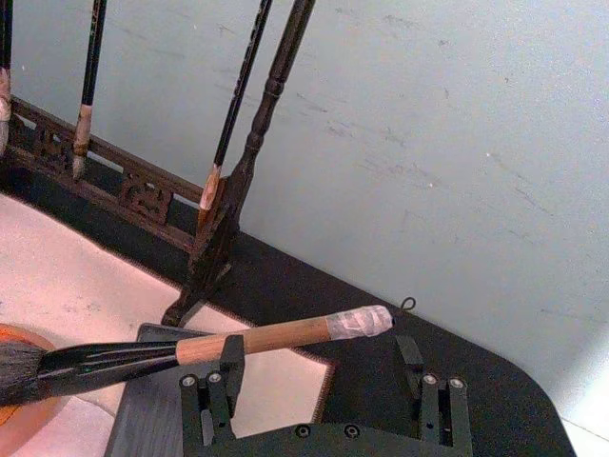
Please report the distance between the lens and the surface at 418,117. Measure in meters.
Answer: Depth: 0.391 meters.
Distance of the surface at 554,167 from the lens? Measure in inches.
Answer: About 14.6 inches.
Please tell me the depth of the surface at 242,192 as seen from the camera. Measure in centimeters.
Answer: Approximately 29.1 centimeters.
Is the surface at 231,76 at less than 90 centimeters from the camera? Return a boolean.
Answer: true
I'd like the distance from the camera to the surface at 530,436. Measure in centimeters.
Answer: 34.7 centimeters from the camera.
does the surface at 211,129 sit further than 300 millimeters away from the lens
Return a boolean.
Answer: true
